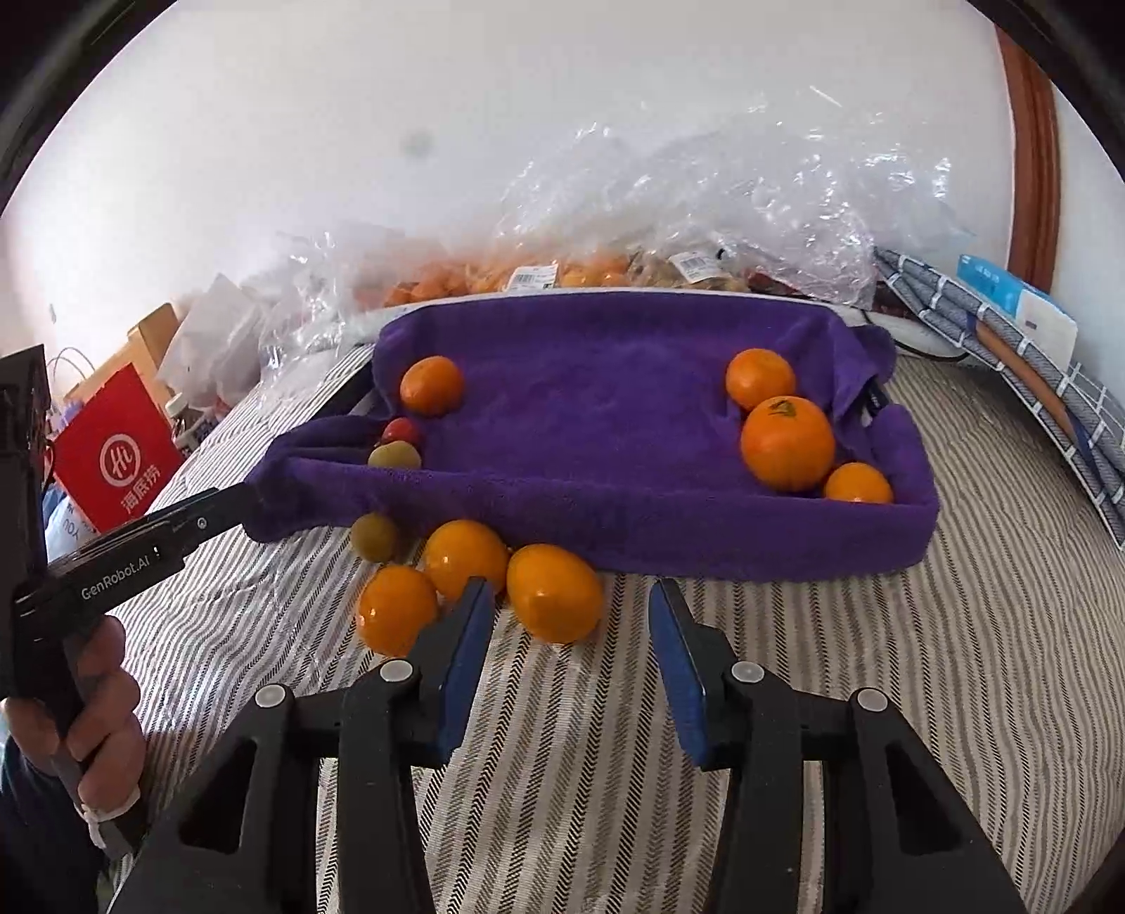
gripper aperture needed for the yellowish fruit at (556, 595)?
=> 1.3 inches
depth from camera for the orange at (787, 442)
A) 6.3 inches B) 11.0 inches
=> A
